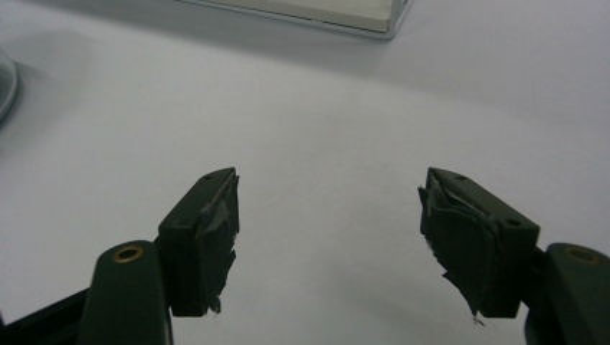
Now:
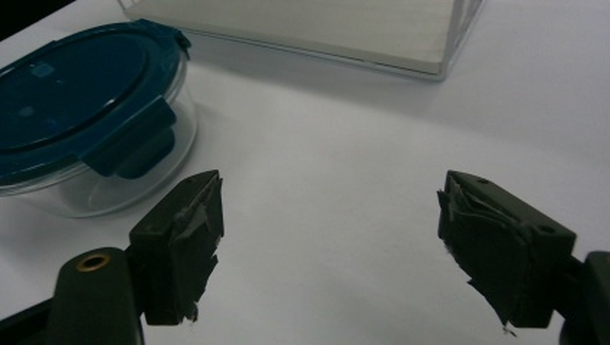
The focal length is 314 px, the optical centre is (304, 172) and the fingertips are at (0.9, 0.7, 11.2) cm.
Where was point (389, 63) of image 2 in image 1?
[335, 22]
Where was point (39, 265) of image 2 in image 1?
out of view
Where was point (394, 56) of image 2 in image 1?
[341, 14]
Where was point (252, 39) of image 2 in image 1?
out of view
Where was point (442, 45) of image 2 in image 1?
[389, 1]
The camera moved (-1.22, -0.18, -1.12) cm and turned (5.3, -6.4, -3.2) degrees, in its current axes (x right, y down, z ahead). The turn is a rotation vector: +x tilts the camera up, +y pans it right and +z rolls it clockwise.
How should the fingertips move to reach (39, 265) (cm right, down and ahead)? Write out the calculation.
In image 1: out of view, so can't triangulate
Estimated depth ≈ 19.6 cm
Right of the camera ≈ -16.7 cm
Down from the camera ≈ 5.9 cm
From the fingertips = (right, down, depth) − fingertips = (-16.7, 5.9, 19.6) − (0.9, 0.7, 11.2) = (-17.6, 5.2, 8.4) cm
If I closed now, would that point be between the fingertips? no
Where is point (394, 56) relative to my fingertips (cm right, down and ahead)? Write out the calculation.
In image 1: (341, 14)
Lens distortion: small, but the parallax is too slight for a reliable depth
Estimated depth ≈ 24.1 cm
Right of the camera = (x − centre x) × depth / focal length = (394 − 304) × 24.1 / 314 = 6.9 cm
Down from the camera = (y − centre y) × depth / focal length = (56 − 172) × 24.1 / 314 = -8.9 cm
From the fingertips = (right, down, depth) − fingertips = (6.9, -8.9, 24.1) − (0.9, 0.7, 11.2) = (6.0, -9.6, 12.9) cm
If I closed now, would that point be between the fingertips? no
